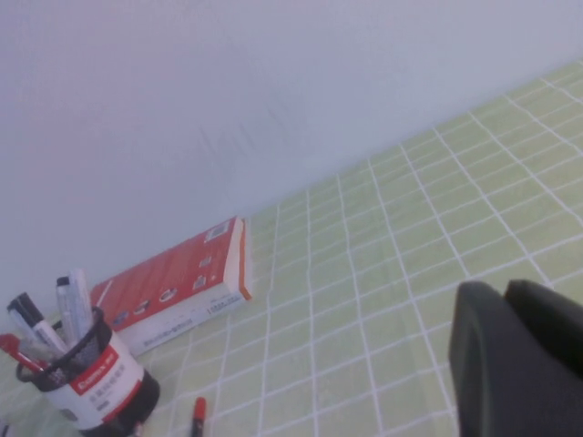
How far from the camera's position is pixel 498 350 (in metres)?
0.079

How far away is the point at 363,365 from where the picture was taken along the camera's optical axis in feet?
1.397

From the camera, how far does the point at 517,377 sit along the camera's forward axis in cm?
6.8

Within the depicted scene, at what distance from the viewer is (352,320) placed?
1.576ft

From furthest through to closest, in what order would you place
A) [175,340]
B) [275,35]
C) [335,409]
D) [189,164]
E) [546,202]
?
[189,164], [275,35], [175,340], [546,202], [335,409]

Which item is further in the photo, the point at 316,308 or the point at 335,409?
the point at 316,308

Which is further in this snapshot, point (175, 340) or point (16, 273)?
point (16, 273)

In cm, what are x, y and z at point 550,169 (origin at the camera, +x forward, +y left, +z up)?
(52.5, -25.2, 5.2)

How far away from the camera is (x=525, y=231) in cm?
46.5

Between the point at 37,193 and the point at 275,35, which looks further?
the point at 37,193

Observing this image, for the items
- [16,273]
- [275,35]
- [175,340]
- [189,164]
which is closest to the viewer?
[175,340]

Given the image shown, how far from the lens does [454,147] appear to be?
669 mm

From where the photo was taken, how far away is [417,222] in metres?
0.563

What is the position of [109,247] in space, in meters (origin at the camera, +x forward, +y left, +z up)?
(0.867, 0.274, -0.035)

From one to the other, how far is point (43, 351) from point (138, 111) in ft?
1.230

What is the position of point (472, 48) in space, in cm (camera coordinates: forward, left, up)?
(71.1, -24.1, 22.6)

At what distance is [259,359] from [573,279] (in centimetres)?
26.6

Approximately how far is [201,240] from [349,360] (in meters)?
0.362

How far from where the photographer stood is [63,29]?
70.9 cm

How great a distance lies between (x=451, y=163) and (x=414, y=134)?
5.41 inches

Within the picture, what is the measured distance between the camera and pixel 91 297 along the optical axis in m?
0.782

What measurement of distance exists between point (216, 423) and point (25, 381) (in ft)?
0.570

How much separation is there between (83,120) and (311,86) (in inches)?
12.50
